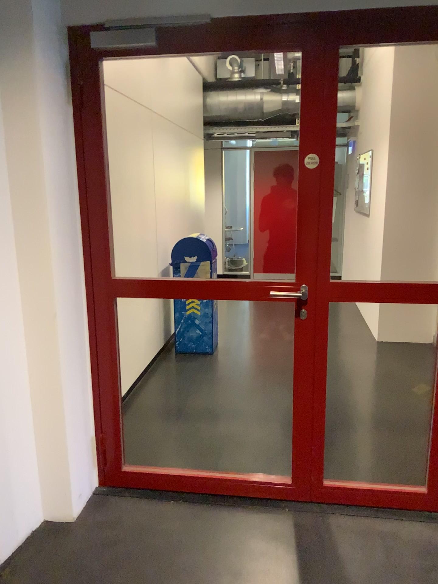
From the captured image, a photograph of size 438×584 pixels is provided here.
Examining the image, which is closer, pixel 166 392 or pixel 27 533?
pixel 27 533

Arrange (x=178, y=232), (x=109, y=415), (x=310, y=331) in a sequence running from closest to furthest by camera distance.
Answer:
(x=310, y=331) < (x=109, y=415) < (x=178, y=232)

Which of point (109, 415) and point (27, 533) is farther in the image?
point (109, 415)

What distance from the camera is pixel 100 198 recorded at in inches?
86.8

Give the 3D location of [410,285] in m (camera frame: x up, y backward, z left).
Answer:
(0.02, -2.17, -0.85)

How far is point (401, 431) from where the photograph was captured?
302 centimetres

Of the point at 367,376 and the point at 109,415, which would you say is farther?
the point at 367,376

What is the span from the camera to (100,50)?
6.67 feet

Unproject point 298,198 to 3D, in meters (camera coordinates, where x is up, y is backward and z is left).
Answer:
(0.40, -2.11, -0.34)

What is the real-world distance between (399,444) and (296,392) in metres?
1.03

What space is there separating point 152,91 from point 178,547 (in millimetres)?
3419

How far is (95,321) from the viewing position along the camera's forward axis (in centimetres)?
232

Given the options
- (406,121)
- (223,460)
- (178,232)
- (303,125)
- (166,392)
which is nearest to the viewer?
(303,125)

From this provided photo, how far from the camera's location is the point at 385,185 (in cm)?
461

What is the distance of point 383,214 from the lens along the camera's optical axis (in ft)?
15.3

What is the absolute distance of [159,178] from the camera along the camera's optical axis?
4281 millimetres

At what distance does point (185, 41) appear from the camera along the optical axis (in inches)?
78.9

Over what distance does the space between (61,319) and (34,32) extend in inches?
44.5

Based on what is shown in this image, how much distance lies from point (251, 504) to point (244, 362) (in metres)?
1.95

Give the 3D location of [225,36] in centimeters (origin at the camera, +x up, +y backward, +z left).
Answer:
(104, -198, -2)

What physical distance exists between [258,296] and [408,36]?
1.19 metres

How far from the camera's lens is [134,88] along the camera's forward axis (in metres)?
3.59

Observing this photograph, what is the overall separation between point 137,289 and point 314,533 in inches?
53.3
